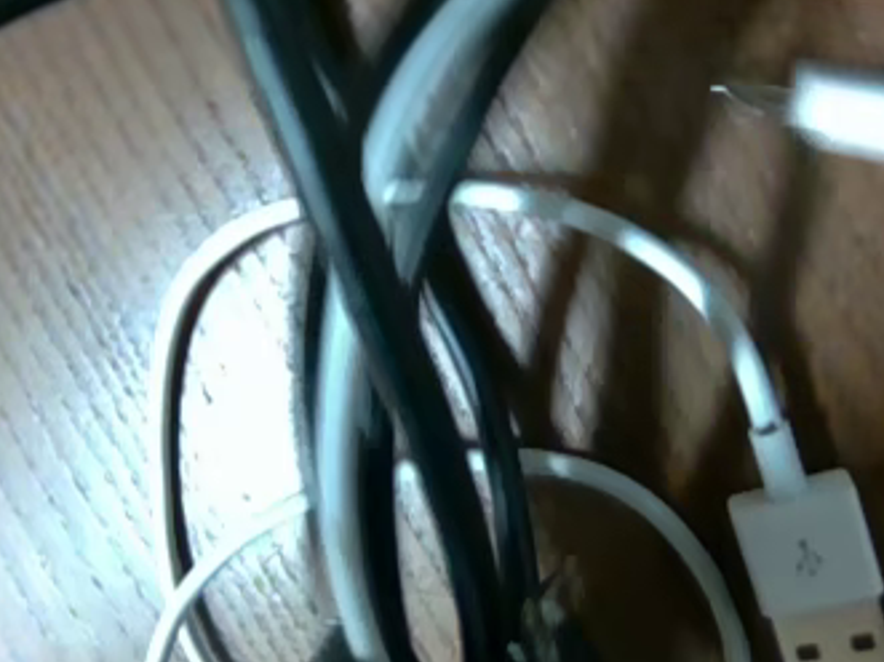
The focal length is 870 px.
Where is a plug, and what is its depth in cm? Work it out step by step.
Location: (807, 545)
Edges: (762, 605), (879, 571)
Apparent span = sqrt((879 - 762)**2 + (605 - 571)**2) = 122 px
Real span ~ 1.4 cm
Distance from the camera = focal length * real span / apparent span = 870 * 1.4 / 122 = 10.0 cm
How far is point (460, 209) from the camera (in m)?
0.11
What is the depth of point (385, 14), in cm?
10.4
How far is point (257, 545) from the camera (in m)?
0.13
